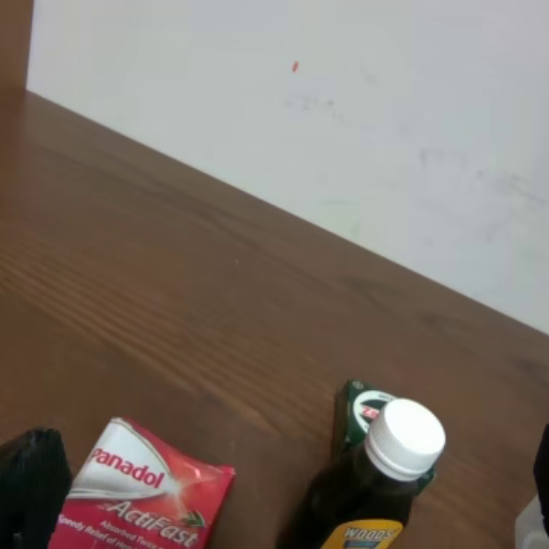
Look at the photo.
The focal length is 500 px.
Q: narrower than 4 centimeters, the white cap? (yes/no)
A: Yes.
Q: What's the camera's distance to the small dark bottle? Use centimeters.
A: 21.6 centimeters.
